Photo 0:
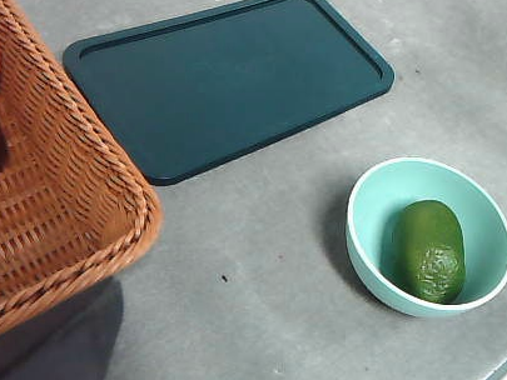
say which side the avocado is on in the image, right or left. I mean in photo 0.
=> right
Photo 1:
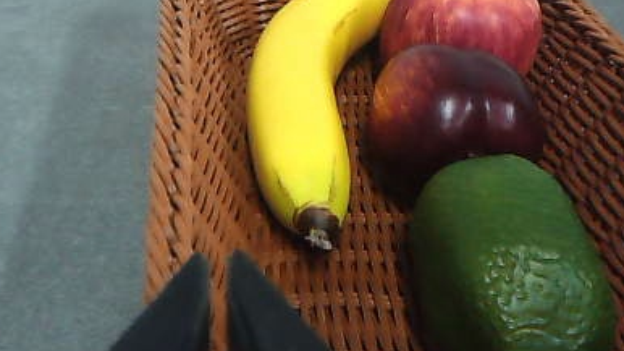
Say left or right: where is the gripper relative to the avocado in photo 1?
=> left
